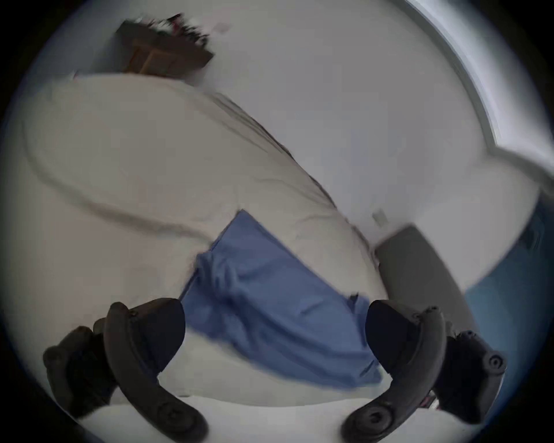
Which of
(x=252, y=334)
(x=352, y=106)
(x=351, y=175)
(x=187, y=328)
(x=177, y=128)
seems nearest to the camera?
(x=187, y=328)

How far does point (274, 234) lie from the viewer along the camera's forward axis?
1.491 feet

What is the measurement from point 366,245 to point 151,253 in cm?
161.9

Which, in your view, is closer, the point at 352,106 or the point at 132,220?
the point at 132,220

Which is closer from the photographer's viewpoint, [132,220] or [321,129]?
[132,220]

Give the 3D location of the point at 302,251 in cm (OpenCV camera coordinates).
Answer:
(7.9, 9.3, 50.2)

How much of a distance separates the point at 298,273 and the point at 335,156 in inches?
40.91

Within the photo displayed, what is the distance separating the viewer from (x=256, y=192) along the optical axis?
53.7 cm

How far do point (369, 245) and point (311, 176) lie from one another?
888 millimetres

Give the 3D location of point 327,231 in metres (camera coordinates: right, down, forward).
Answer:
(0.259, 0.049, 0.815)

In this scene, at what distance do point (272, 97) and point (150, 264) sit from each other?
1265 mm

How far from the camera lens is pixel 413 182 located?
1.069 meters

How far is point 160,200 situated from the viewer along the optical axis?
0.247 meters

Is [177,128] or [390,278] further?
[390,278]

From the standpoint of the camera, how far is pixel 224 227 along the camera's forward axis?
0.333m

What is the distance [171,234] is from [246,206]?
0.235 m

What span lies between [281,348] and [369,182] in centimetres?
130.9

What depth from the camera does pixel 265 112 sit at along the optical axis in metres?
1.046

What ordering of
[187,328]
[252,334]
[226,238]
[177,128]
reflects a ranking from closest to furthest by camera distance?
[187,328] → [252,334] → [226,238] → [177,128]

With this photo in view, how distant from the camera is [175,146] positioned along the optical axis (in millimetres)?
365

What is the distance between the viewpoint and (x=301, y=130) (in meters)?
1.073

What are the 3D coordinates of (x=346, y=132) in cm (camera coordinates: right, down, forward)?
(50.9, -65.9, 101.6)

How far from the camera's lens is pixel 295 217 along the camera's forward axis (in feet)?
2.062
